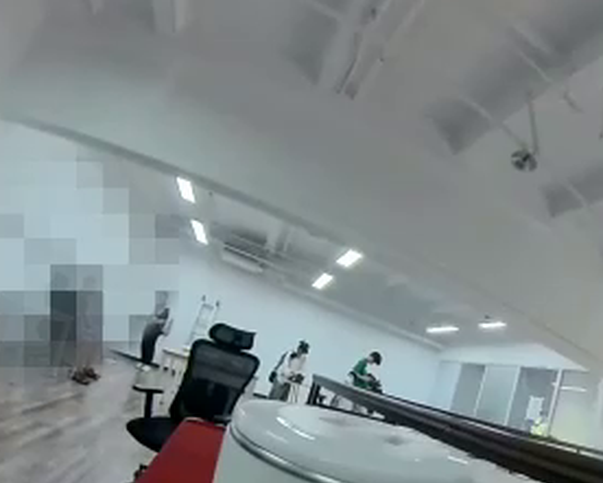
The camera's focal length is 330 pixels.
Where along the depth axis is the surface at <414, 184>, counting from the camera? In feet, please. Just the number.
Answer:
9.7
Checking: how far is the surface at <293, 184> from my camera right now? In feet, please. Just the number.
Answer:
9.0
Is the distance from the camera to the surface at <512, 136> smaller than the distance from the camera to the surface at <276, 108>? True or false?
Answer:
true
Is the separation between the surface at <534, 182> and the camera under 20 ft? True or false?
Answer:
true
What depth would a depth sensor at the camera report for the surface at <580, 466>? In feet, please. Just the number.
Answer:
1.1
